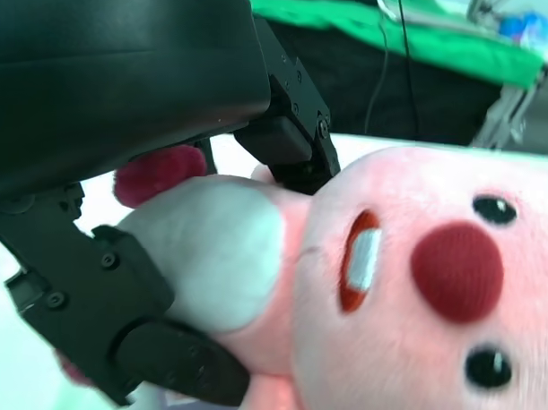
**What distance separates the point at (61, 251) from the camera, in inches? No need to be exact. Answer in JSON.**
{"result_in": 3}

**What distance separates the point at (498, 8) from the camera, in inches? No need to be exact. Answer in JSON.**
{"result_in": 48}

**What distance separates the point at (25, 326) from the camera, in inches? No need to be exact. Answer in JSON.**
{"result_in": 9}

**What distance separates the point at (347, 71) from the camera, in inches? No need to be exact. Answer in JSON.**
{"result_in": 28}

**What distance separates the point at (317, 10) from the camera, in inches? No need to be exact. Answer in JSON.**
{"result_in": 29}

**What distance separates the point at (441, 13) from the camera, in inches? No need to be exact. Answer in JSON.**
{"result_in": 40}

